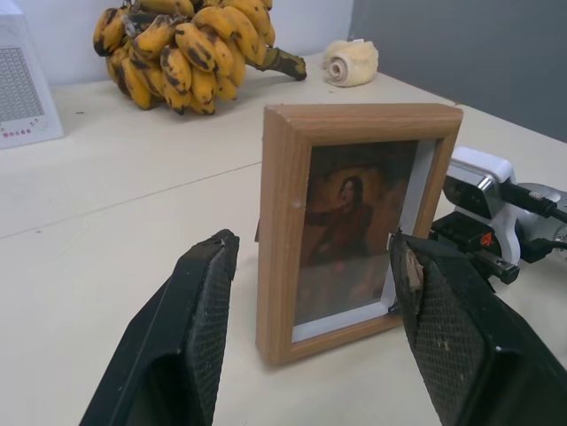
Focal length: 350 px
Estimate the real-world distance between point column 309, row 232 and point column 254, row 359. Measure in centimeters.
10.2 centimetres.
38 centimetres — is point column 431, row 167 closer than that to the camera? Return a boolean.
True
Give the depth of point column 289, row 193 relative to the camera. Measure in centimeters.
16.0 centimetres.
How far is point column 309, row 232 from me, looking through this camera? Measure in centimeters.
18.9 centimetres.
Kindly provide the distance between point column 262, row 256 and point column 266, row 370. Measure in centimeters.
8.6 centimetres.
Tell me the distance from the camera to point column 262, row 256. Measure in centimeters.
19.2 centimetres.
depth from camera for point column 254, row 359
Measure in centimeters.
23.3 centimetres.
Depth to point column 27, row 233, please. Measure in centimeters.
31.2 centimetres.
